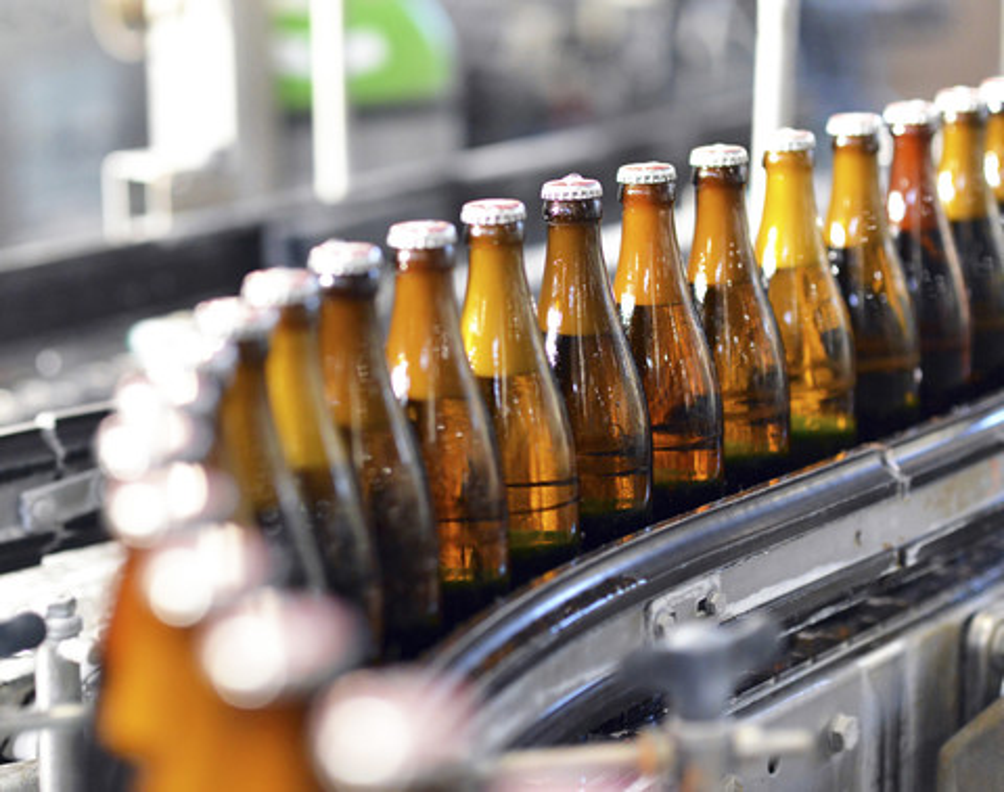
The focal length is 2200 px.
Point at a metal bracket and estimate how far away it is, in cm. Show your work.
Location: (59, 502)
Edge pixels: (21, 519), (101, 483)
Span in the image = √((101 - 21)² + (519 - 483)²) = 88 px
Real span ≈ 6.3 cm
Distance = focal length · real span / span in the image = 2200 · 6.3 / 88 = 157.5 cm
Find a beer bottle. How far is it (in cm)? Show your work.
Location: (379, 441)
Edge pixels: (333, 241), (421, 646)
Span in the image = √((421 - 333)² + (646 - 241)²) = 414 px
Real span ≈ 22.2 cm
Distance = focal length · real span / span in the image = 2200 · 22.2 / 414 = 118.0 cm
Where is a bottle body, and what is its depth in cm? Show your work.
Location: (450, 431)
Edge pixels: (413, 251), (484, 607)
Span in the image = √((484 - 413)² + (607 - 251)²) = 363 px
Real span ≈ 20.3 cm
Distance = focal length · real span / span in the image = 2200 · 20.3 / 363 = 123.0 cm
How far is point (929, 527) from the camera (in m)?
1.510
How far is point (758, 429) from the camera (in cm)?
142.2
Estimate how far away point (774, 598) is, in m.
1.380
